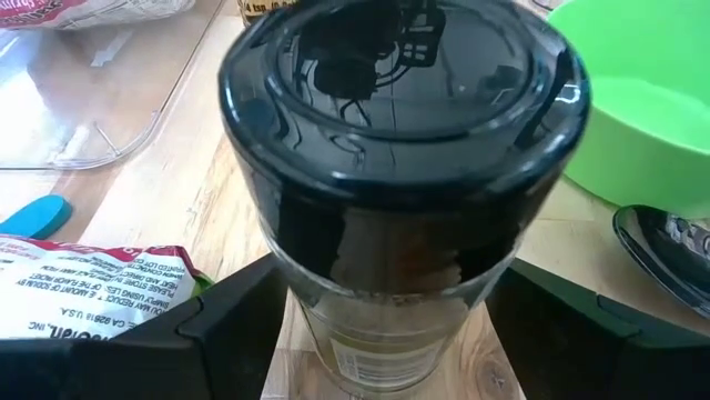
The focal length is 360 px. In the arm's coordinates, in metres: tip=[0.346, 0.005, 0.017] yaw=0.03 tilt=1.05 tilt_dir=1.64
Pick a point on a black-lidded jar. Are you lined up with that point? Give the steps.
Black-lidded jar: at (405, 105)
Spot straight below the gripper: (390, 267)
Offset right in the picture ≈ 0.001 m
Offset up in the picture ≈ -0.012 m (measured parallel to the ground, though from here the point appears above the landing spot)
Picture right, in the arm's axes = (cos(yaw), sin(yaw)) = (cos(0.03), sin(0.03)) = (1.000, 0.030)
Picture up, in the arm's axes = (-sin(yaw), cos(yaw)) = (-0.030, 1.000)
Move = offset right × picture right + offset up × picture up = 0.001 × (1.000, 0.030) + (-0.012) × (-0.030, 1.000) = (0.001, -0.012) m
Goal = tip + move = (0.346, 0.005) + (0.001, -0.012) = (0.347, -0.007) m
Length of the move = √(0.001² + (-0.012)²) = 0.012 m
Lined up (within 0.02 m)? 0.012 < 0.02, so yes
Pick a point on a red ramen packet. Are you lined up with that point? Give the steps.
Red ramen packet: at (80, 290)
Spot straight below the gripper: (390, 267)
Offset right in the picture ≈ -0.085 m
Offset up in the picture ≈ -0.011 m
Picture right, in the arm's axes = (cos(yaw), sin(yaw)) = (cos(0.03), sin(0.03)) = (1.000, 0.030)
Picture up, in the arm's axes = (-sin(yaw), cos(yaw)) = (-0.030, 1.000)
Move = offset right × picture right + offset up × picture up = -0.085 × (1.000, 0.030) + (-0.011) × (-0.030, 1.000) = (-0.085, -0.014) m
Goal = tip + move = (0.346, 0.005) + (-0.085, -0.014) = (0.261, -0.009) m
Length of the move = √((-0.085)² + (-0.014)²) = 0.086 m
Lined up (within 0.02 m)? 0.086 ≥ 0.02, so no
